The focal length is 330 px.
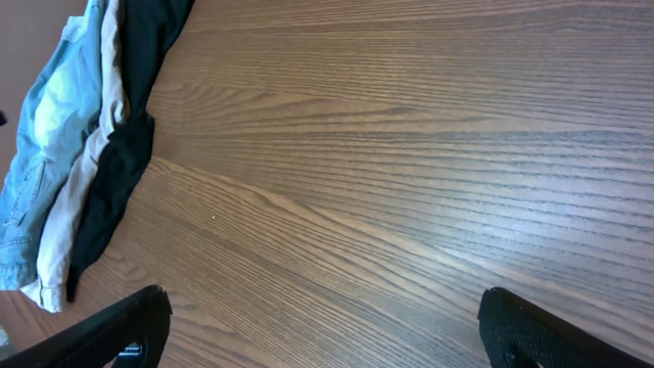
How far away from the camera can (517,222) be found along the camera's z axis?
260 millimetres

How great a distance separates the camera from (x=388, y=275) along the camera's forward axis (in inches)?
11.91

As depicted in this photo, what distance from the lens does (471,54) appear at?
0.303m

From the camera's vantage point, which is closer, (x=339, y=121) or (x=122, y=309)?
(x=122, y=309)

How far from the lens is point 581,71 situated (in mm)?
258

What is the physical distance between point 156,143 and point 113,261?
198 mm

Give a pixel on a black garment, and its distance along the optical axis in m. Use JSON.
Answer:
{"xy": [113, 174], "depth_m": 0.533}

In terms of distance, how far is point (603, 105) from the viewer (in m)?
0.247

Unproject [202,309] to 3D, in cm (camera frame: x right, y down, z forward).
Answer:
(-15.0, 15.6, 40.7)

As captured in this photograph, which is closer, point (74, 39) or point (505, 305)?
point (505, 305)

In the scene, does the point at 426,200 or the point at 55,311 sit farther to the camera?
the point at 55,311

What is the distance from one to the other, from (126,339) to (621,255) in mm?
292

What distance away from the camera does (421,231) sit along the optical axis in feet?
0.969

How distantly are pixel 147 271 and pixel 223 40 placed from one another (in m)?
0.354

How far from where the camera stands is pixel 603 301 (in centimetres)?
22.6

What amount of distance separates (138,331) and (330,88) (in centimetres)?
33.2

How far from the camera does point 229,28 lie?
0.487m

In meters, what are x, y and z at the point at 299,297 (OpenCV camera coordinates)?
(-0.025, 0.120, 0.344)
